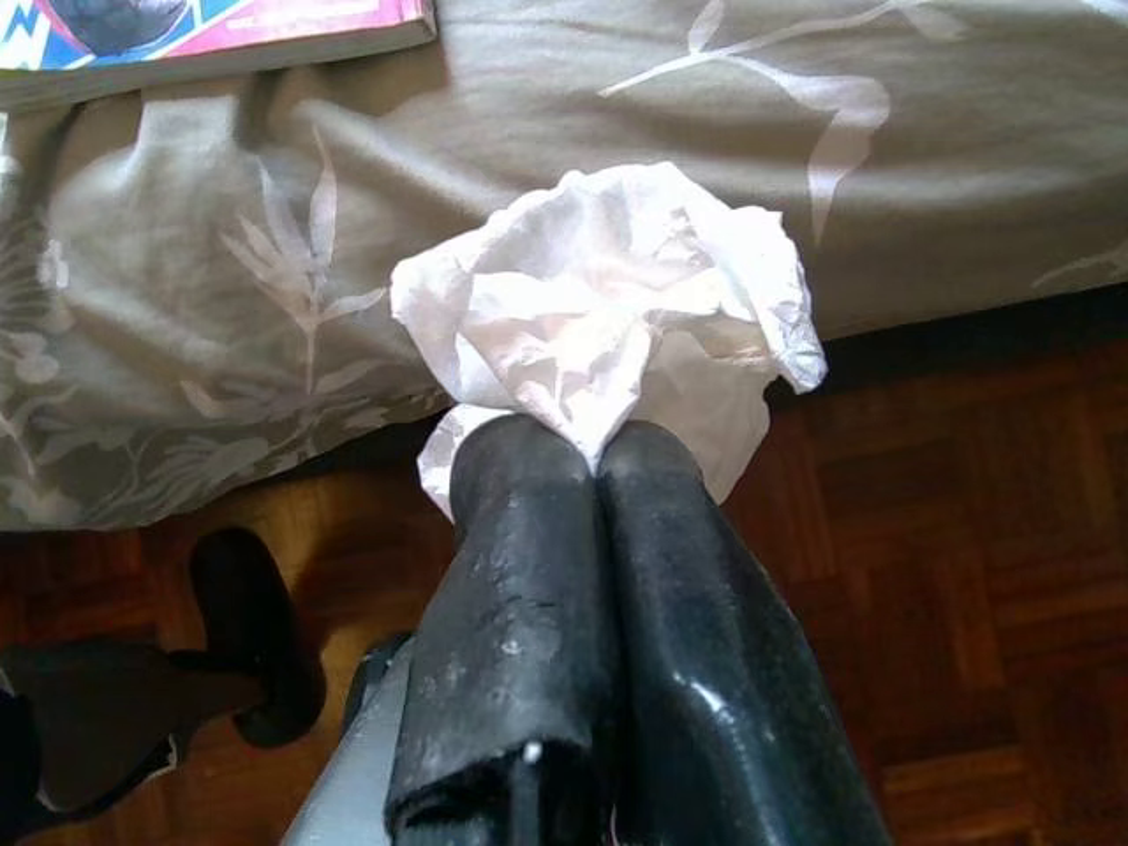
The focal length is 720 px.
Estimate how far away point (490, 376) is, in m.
0.106
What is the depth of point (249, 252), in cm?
25.4
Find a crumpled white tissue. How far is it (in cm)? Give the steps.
Pixel: (607, 307)
Endpoints: (433, 374), (809, 304)
Span in pixels = sqrt((809 - 433)^2 + (374 - 304)^2) = 382 px
Actual span ≈ 5.8 cm
Depth = focal length * actual span / span in pixels = 720 * 5.8 / 382 = 10.9 cm
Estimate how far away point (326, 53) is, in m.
0.236
